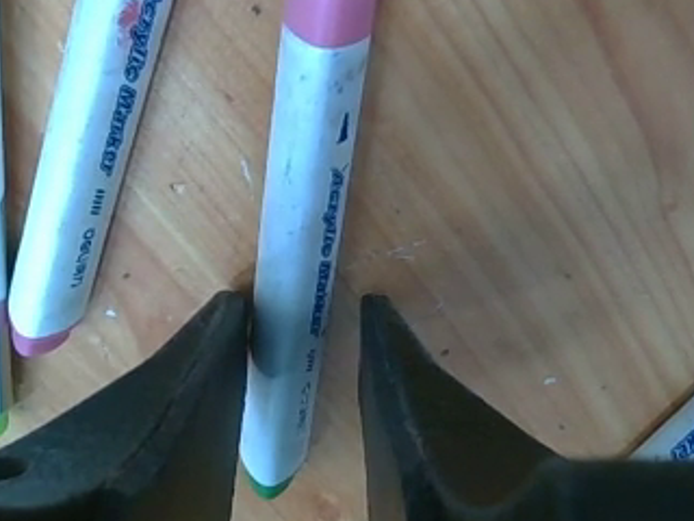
the spot at 159,153 depth value: 13.5 cm
camera depth of the spot at 688,137: 12.9 cm
Distance (the spot at 274,237, the spot at 692,170): 6.7 cm
the spot at 272,376 distance to camera: 14.9 cm
the spot at 692,170 depth (from camera): 13.2 cm
